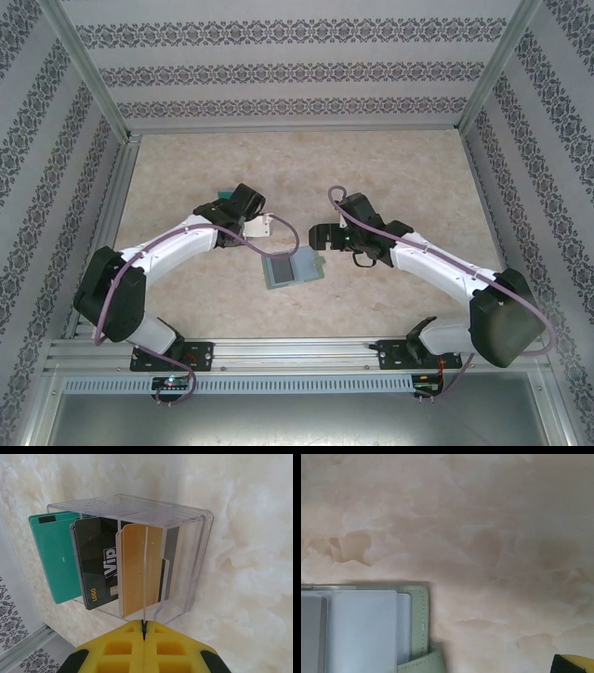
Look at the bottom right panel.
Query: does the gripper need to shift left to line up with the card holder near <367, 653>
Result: Yes.
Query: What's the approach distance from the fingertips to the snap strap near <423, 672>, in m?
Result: Something like 0.061 m.
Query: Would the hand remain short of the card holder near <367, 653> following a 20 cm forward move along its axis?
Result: No.
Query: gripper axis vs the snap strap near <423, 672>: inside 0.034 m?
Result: No.
